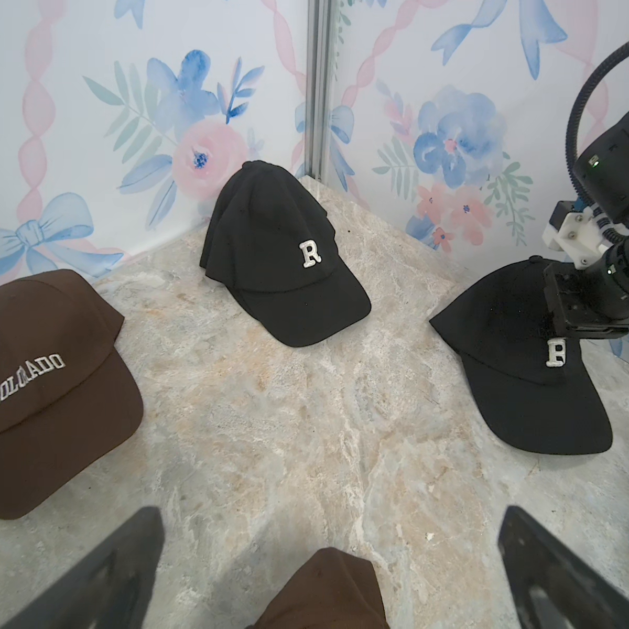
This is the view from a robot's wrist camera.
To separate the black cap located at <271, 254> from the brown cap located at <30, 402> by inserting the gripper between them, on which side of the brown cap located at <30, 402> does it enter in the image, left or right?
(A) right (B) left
A

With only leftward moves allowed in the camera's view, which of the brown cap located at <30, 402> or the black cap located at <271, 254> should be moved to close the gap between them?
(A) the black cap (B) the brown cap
A

